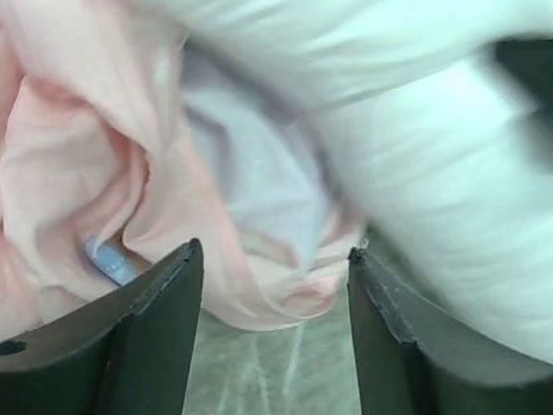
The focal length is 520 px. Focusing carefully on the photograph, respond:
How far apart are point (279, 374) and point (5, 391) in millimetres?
326

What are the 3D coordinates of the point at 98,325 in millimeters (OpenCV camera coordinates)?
(-30, 20, 89)

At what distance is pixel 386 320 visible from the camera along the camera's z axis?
0.305 feet

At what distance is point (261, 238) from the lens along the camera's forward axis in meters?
0.312

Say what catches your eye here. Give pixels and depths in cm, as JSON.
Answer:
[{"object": "pillow", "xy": [377, 73], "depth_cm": 24.4}]

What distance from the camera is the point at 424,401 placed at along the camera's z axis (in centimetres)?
6.5

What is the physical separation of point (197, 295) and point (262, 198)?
0.564 feet

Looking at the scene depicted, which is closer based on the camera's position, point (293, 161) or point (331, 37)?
point (331, 37)

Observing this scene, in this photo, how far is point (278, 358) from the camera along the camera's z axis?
0.363m

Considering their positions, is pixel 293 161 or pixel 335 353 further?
pixel 335 353

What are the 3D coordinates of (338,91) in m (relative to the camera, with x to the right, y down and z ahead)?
(0.031, -0.057, 0.255)

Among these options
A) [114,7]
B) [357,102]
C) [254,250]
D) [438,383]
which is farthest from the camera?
[254,250]

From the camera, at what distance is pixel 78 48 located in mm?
214

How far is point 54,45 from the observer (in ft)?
0.694

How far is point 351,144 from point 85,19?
0.142 meters

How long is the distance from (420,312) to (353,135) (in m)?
0.186

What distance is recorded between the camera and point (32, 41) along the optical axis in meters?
0.210

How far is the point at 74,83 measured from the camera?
0.215m
